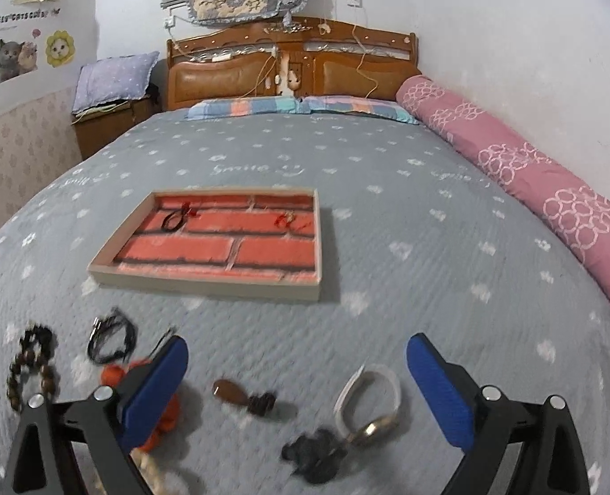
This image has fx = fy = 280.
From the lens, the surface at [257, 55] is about 59.7 inches away.
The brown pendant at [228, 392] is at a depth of 8.8 inches.
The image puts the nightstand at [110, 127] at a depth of 55.6 inches.
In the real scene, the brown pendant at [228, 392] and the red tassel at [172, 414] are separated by 2.3 inches, point to point.
